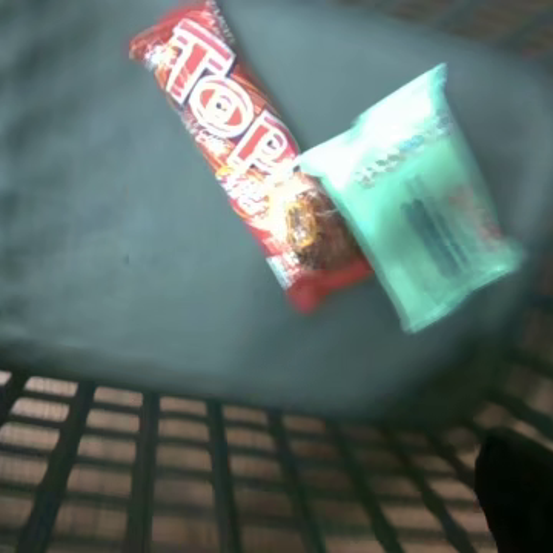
L/R offset from the gripper to the red snack pack at <280, 201> (centimeters): right 2.7
L/R offset from the gripper to the packet at <397, 169> (centimeters): right 8.9
fingertip plane to the packet at <397, 169> (centimeters): 19.5
end effector approach offset of the red snack pack at <280, 201> (centimeters): 19.3
